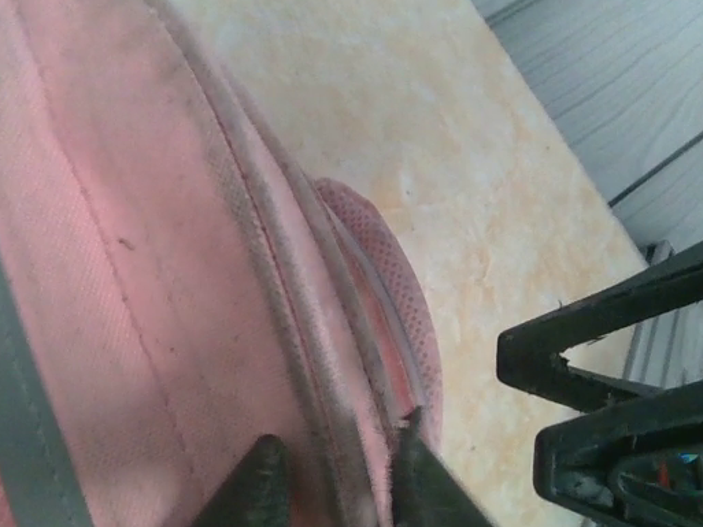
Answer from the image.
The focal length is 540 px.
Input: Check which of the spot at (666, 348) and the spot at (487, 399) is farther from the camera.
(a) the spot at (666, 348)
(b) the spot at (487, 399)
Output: (a)
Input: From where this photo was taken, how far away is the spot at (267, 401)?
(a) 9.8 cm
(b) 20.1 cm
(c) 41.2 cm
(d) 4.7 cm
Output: (a)
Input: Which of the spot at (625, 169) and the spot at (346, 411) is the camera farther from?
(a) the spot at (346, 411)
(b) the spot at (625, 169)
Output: (b)
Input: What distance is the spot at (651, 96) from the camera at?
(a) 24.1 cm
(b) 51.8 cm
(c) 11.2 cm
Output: (b)
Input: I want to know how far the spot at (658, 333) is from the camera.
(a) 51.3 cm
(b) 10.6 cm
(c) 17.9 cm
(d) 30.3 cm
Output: (a)
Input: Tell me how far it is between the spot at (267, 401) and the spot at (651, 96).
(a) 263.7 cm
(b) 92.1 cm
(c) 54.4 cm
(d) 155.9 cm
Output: (c)
